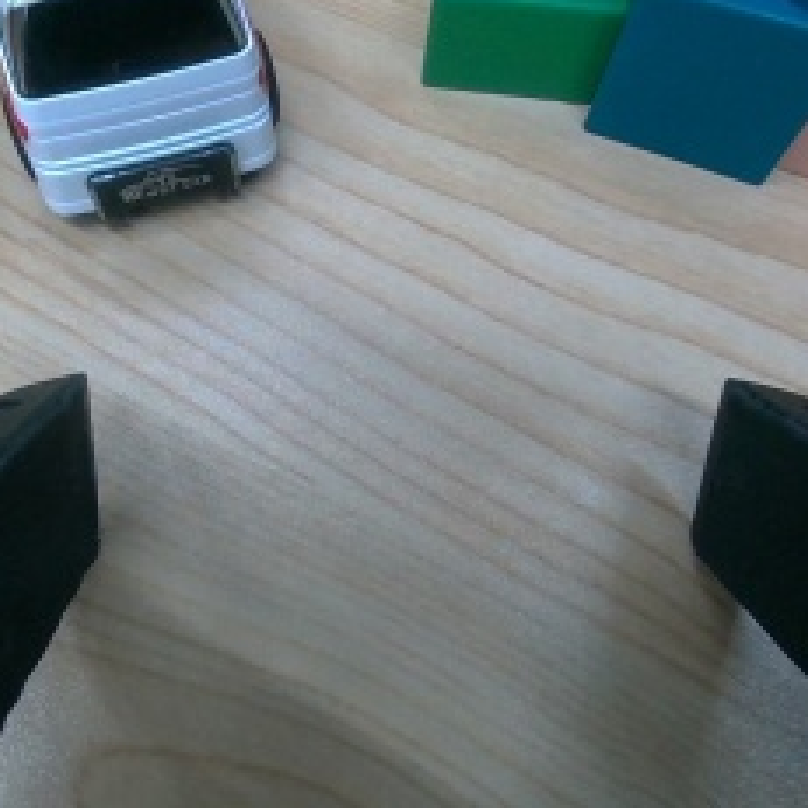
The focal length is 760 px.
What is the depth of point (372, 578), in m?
0.098
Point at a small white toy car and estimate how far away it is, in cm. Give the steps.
Pixel: (138, 71)
Edge pixels: (5, 105), (264, 45)
Span in pixels = √((264 − 5)² + (105 − 45)²) = 266 px
Real span ≈ 3.8 cm
Depth = focal length × real span ÷ span in pixels = 760 × 3.8 ÷ 266 = 10.9 cm
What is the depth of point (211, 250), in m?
0.124
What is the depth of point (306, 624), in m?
0.096
